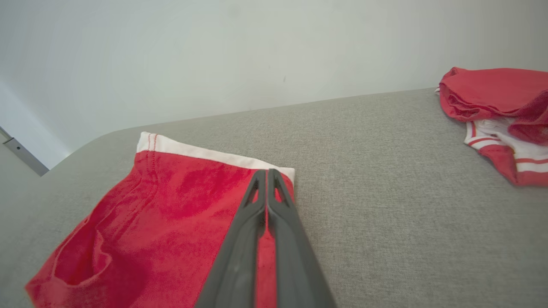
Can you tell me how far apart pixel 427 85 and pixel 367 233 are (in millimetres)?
496

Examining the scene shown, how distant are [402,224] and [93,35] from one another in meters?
0.862

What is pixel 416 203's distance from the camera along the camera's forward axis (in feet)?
0.565

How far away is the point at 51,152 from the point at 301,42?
127.5cm

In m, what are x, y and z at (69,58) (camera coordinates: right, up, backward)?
(-0.658, 0.358, -0.629)

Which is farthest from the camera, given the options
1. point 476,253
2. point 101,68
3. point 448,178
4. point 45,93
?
point 45,93

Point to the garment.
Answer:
(162, 214)

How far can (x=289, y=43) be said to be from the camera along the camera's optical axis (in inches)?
19.22

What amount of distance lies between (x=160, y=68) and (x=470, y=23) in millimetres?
754

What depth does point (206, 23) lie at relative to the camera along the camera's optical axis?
0.496m

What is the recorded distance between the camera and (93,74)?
0.649 meters

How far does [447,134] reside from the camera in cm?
22.5

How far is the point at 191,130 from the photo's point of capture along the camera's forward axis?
0.400 m

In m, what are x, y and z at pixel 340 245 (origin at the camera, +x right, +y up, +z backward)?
(0.051, -0.060, -0.162)

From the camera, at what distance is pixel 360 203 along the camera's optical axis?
18.4cm

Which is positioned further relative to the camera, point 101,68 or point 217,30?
point 101,68

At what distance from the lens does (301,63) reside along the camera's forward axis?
510 mm

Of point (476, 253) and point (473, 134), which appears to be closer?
point (476, 253)
